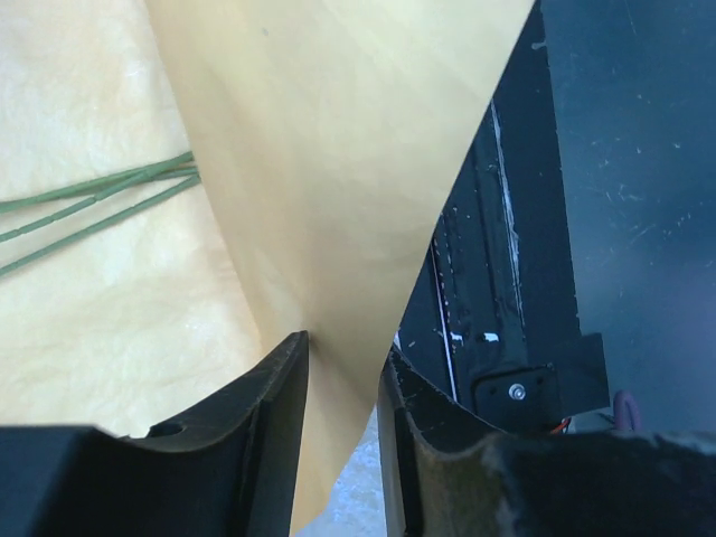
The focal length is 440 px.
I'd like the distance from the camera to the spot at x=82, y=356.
~12.9 inches
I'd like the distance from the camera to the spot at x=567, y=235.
~13.8 inches
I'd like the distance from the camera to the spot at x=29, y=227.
~11.8 inches
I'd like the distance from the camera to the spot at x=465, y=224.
~13.5 inches
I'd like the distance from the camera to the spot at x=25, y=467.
~1.2 inches
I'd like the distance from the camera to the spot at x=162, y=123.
~12.6 inches
